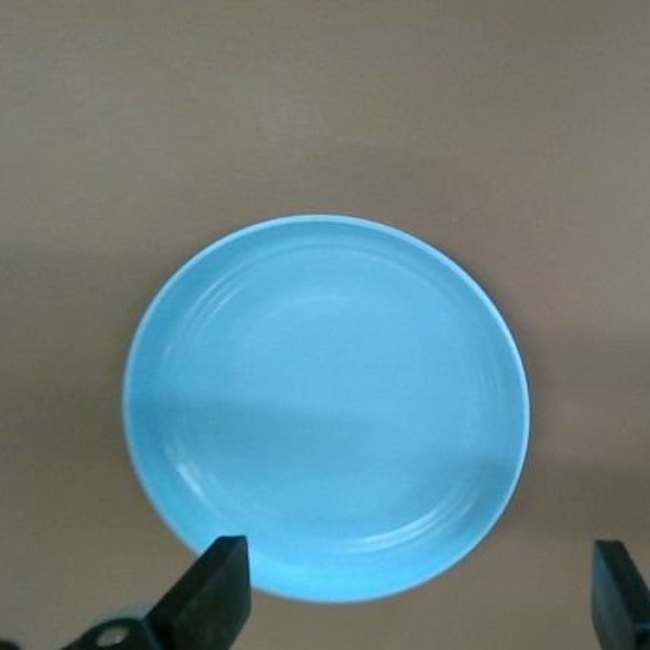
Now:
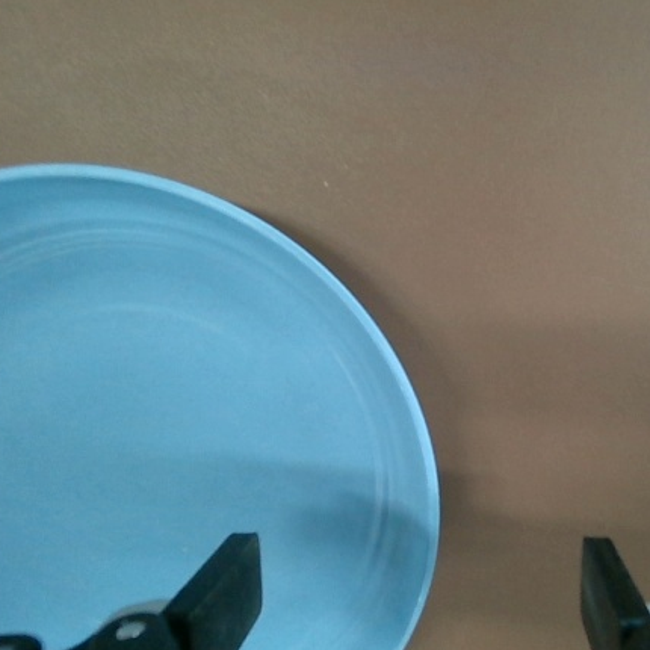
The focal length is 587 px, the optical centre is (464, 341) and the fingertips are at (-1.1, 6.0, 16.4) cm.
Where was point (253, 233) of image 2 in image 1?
[413, 249]
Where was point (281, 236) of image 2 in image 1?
[433, 250]
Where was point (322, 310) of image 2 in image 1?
[455, 298]
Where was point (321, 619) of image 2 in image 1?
[432, 510]
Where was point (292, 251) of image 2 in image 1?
[441, 260]
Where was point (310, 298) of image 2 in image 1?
[447, 290]
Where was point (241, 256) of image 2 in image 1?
[404, 264]
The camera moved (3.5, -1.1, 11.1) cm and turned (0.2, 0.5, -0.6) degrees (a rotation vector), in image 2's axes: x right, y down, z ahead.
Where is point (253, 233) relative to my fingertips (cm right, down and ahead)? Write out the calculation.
Match in image 1: (413, 249)
Lens distortion: small
Without the rotation = (413, 249) rotated by (-0.2, -0.5, 0.6) degrees = (409, 250)
Shift in x = 409 − 253 = 156 px
Pixels from centre = 409 − 464 = -55 px
Depth = (focal length × move right − pixels from centre × move ahead) ÷ shift = (587 × 3.5 − (-55) × 11.1) ÷ 156 = (2054.5 − (-610.5)) ÷ 156 = 2665 ÷ 156 = 17.1 cm
Right of the camera = (x − centre x) × depth ÷ focal length = (253 − 464) × 17.1 ÷ 587 = -6.1 cm
Down from the camera = (y − centre y) × depth ÷ focal length = (233 − 341) × 17.1 ÷ 587 = -3.1 cm
From the fingertips = (right, down, depth) − fingertips = (-6.1, -3.1, 17.1) − (-1.1, 6.0, 16.4) = (-5.0, -9.1, 0.7) cm
Would the fingertips close on that exact spot? no
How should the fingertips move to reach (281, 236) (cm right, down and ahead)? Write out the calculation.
Match in image 1: (433, 250)
Lens distortion: small
Without the rotation = (433, 250) rotated by (-0.2, -0.5, 0.6) degrees = (429, 252)
Shift in x = 429 − 281 = 148 px
Pixels from centre = 429 − 464 = -35 px
Depth = (focal length × move right − pixels from centre × move ahead) ÷ shift = (587 × 3.5 − (-35) × 11.1) ÷ 148 = (2054.5 − (-388.5)) ÷ 148 = 2443 ÷ 148 = 16.5 cm
Right of the camera = (x − centre x) × depth ÷ focal length = (281 − 464) × 16.5 ÷ 587 = -5.1 cm
Down from the camera = (y − centre y) × depth ÷ focal length = (236 − 341) × 16.5 ÷ 587 = -3.0 cm
From the fingertips = (right, down, depth) − fingertips = (-5.1, -3.0, 16.5) − (-1.1, 6.0, 16.4) = (-4.0, -9.0, 0.1) cm
Would the fingertips close on that exact spot? no
